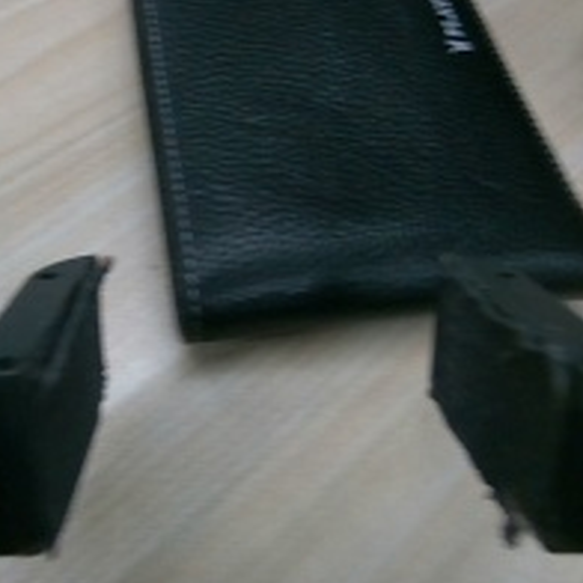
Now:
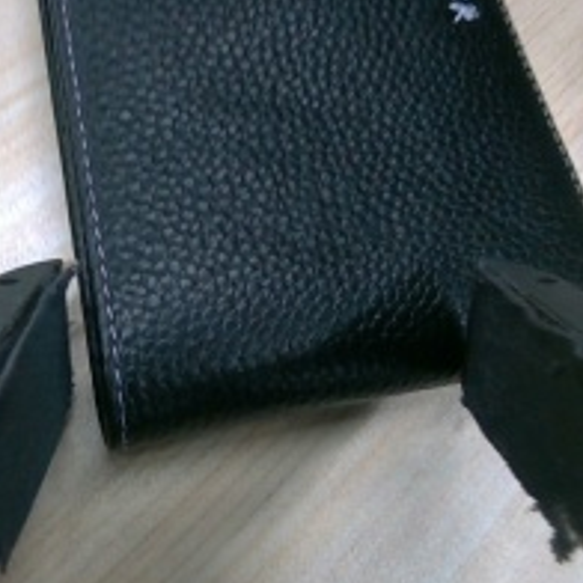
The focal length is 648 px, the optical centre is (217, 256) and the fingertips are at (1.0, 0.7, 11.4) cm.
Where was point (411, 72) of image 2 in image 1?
[416, 86]
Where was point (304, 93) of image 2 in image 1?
[332, 100]
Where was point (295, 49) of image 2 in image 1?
[325, 71]
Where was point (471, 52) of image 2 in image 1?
[465, 72]
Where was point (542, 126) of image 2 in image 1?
[525, 124]
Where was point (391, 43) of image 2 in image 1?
[399, 66]
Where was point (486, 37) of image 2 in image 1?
[478, 62]
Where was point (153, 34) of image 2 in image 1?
[219, 62]
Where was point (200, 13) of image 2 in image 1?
[254, 48]
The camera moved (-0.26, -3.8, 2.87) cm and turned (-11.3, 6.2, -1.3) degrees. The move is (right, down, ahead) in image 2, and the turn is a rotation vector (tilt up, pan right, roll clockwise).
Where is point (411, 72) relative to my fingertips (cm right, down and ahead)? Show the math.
In image 1: (416, 86)
Lens distortion: small
With the camera's turn undone = (416, 86) rotated by (11.3, -6.2, 1.3) degrees = (358, -49)
Parallax in y = -49 - 72 = -121 px
Pixels from centre = -49 - 256 = -305 px
Depth = (focal length * move down - pixels from centre * move ahead) / parallax = (648 * (-3.8) - (-305) * 2.87) / (-121) = (-2462.4 - (-875.35)) / (-121) = -1587.05 / (-121) = 13.1 cm
Right of the camera = (x - centre x) * depth / focal length = (411 - 217) * 13.1 / 648 = 3.9 cm
Down from the camera = (y - centre y) * depth / focal length = (72 - 256) * 13.1 / 648 = -3.7 cm
From the fingertips = (right, down, depth) - fingertips = (3.9, -3.7, 13.1) - (1.0, 0.7, 11.4) = (2.9, -4.4, 1.7) cm
Between the fingers? no
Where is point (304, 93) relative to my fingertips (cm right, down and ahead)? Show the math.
In image 1: (332, 100)
Lens distortion: small
With the camera's turn undone = (332, 100) rotated by (11.3, -6.2, 1.3) degrees = (271, -39)
Parallax in y = -39 - 93 = -132 px
Pixels from centre = -39 - 256 = -295 px
Depth = (focal length * move down - pixels from centre * move ahead) / parallax = (648 * (-3.8) - (-295) * 2.87) / (-132) = (-2462.4 - (-846.65)) / (-132) = -1615.75 / (-132) = 12.2 cm
Right of the camera = (x - centre x) * depth / focal length = (304 - 217) * 12.2 / 648 = 1.6 cm
Down from the camera = (y - centre y) * depth / focal length = (93 - 256) * 12.2 / 648 = -3.1 cm
From the fingertips = (right, down, depth) - fingertips = (1.6, -3.1, 12.2) - (1.0, 0.7, 11.4) = (0.6, -3.8, 0.8) cm
Between the fingers? no
